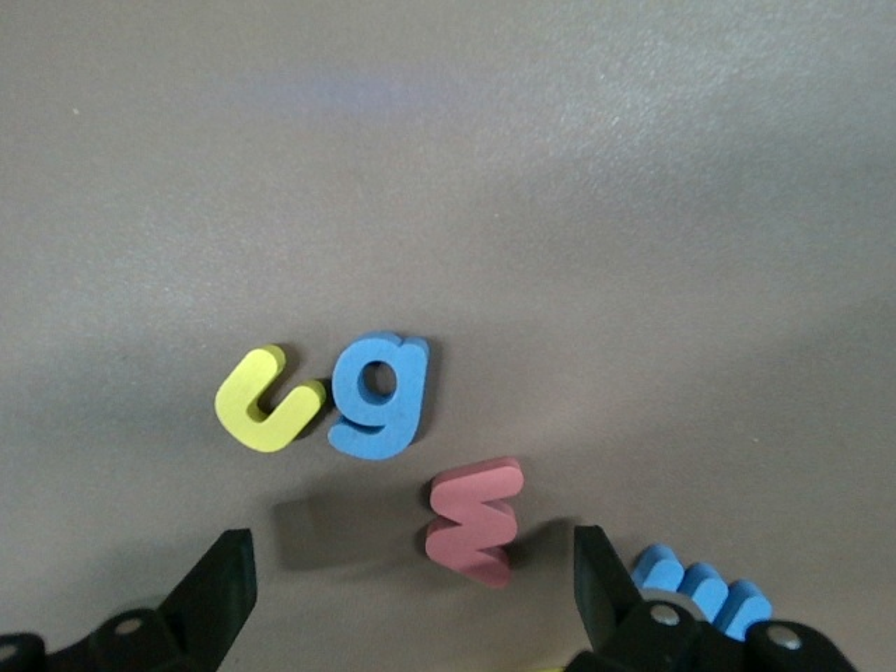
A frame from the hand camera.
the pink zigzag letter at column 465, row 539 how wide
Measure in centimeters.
2.1 centimeters.
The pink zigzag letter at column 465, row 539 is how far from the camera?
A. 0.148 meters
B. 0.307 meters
A
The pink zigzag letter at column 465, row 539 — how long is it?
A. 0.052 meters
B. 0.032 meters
B
